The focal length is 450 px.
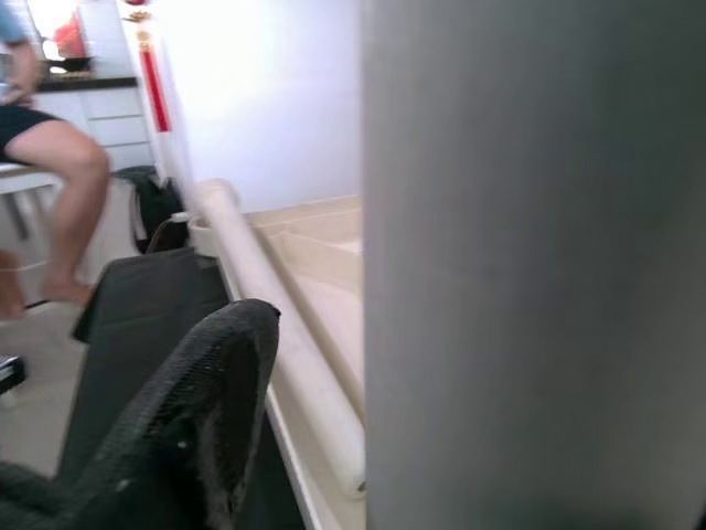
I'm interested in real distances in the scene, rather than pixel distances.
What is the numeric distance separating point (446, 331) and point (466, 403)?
12mm

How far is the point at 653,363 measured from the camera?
6.1cm

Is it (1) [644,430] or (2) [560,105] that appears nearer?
(2) [560,105]

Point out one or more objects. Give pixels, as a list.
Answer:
- leg (81,210)

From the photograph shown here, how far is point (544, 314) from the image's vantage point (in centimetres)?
6.2

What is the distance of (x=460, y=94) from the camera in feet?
0.197

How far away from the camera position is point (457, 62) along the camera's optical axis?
73 mm

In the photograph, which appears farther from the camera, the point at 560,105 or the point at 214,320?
the point at 214,320

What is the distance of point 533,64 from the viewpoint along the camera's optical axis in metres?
0.072

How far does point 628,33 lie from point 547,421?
0.063 meters

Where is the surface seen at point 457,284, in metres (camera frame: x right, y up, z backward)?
(0.016, -0.004, -0.069)

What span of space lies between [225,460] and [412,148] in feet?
0.188

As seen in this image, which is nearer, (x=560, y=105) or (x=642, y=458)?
(x=560, y=105)

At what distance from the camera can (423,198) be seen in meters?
0.070

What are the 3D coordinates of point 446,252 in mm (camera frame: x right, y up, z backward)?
(14, 1, -69)

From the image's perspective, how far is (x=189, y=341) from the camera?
0.270ft

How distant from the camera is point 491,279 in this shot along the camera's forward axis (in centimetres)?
6.4

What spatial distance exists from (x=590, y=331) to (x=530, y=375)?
0.013m
